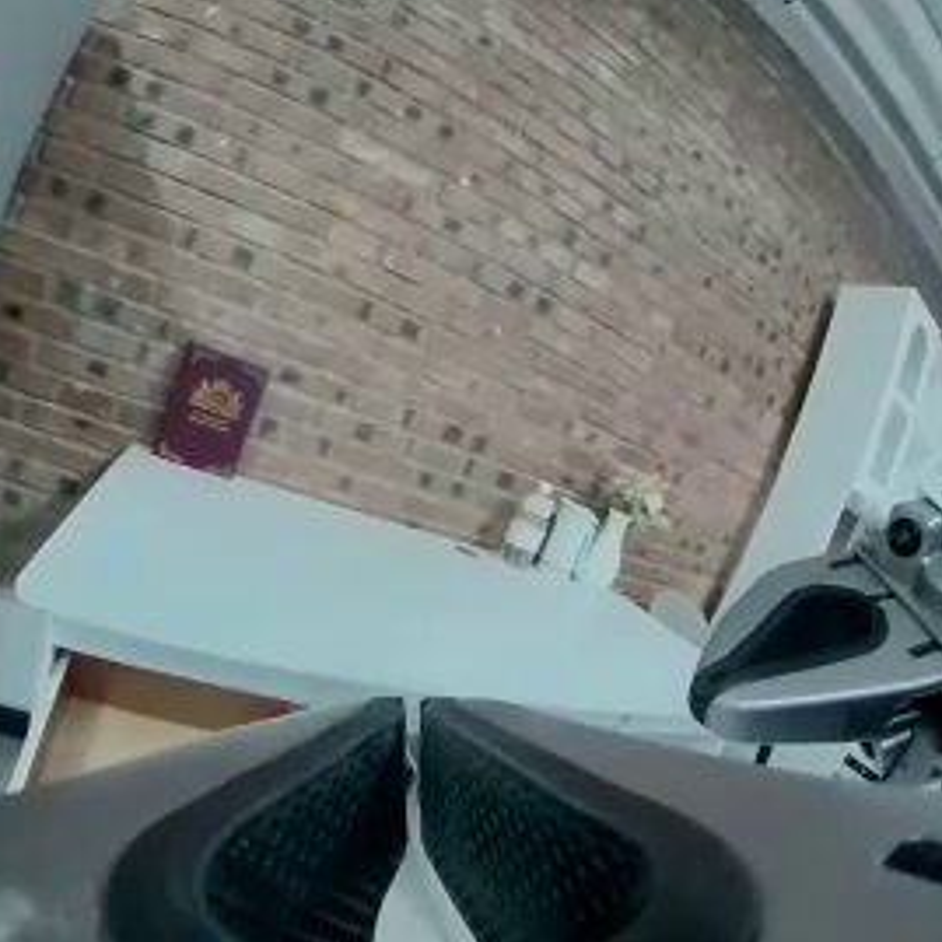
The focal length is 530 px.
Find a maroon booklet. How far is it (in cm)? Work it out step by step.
Location: (215, 397)
Endpoints: (171, 397), (250, 424)
Apparent span = √((250 − 171)² + (424 − 397)²) = 83 px
True span ≈ 15.4 cm
Depth = focal length × true span / apparent span = 530 × 15.4 / 83 = 98.3 cm
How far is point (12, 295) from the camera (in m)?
0.818
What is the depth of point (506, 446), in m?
1.204
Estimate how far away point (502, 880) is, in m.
0.071
